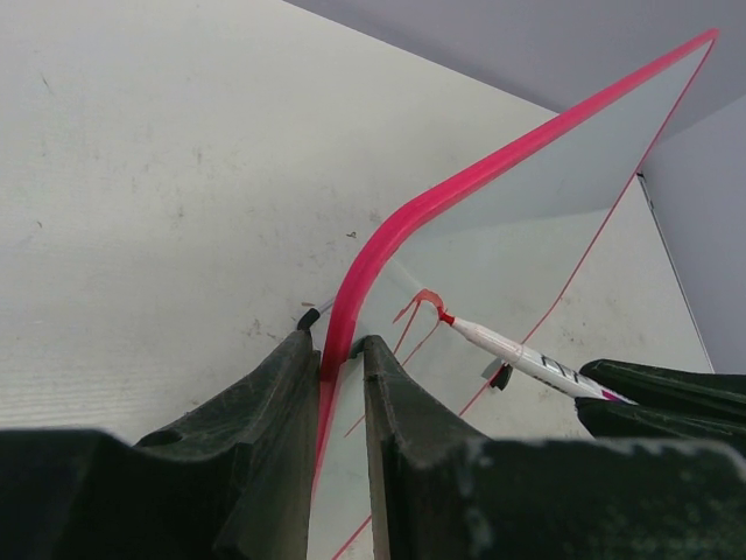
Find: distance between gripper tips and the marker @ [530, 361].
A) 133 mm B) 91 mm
B
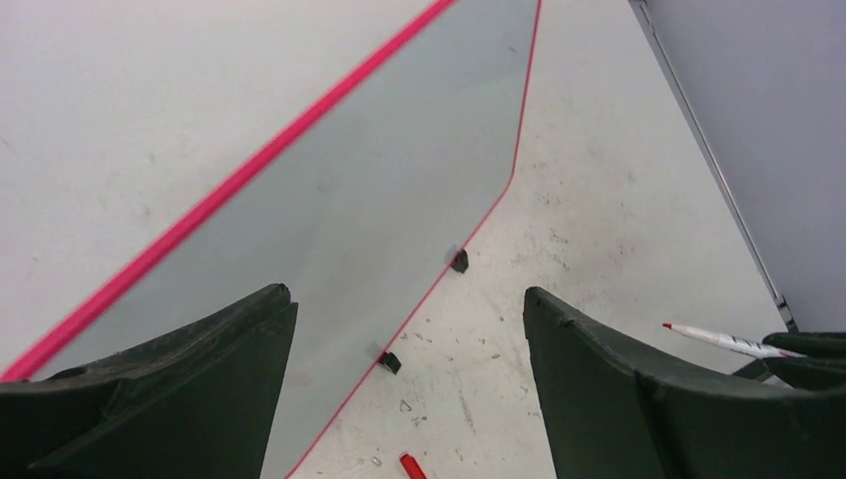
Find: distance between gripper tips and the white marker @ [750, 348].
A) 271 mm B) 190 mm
A
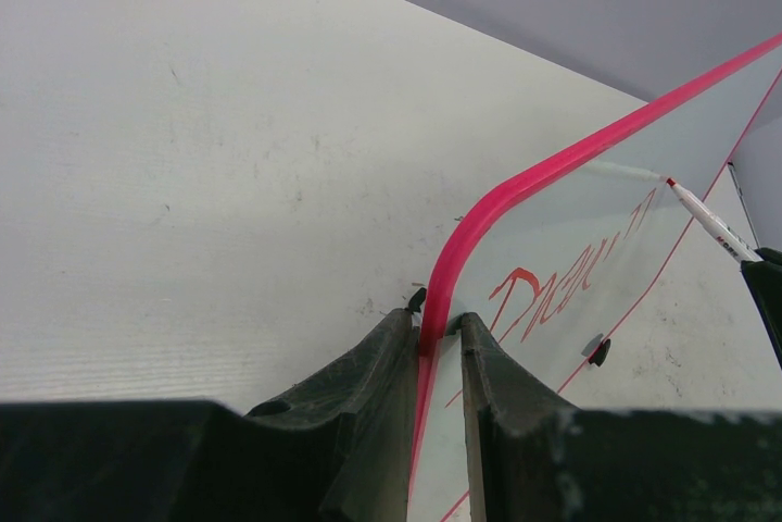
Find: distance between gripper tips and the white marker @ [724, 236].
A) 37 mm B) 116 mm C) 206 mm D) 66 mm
C
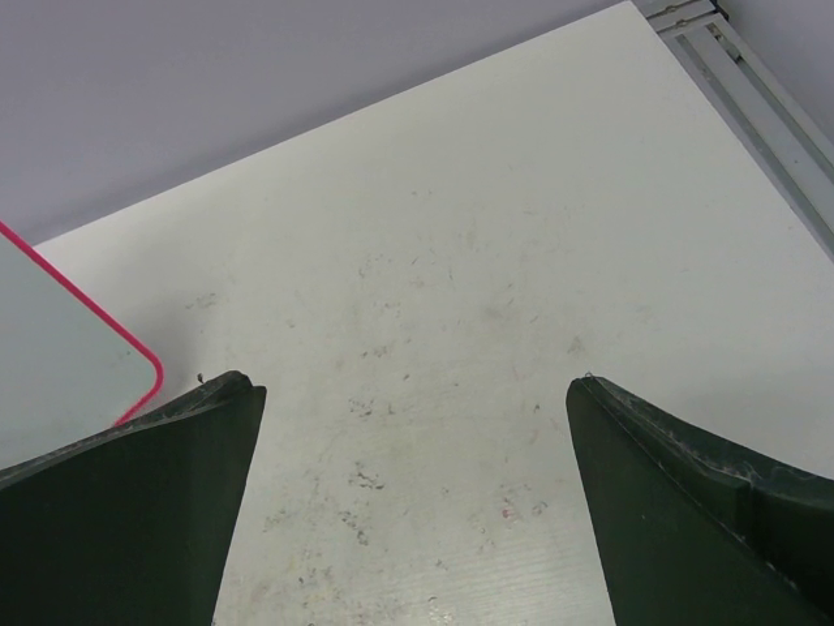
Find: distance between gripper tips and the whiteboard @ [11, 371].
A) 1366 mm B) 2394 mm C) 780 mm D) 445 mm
D
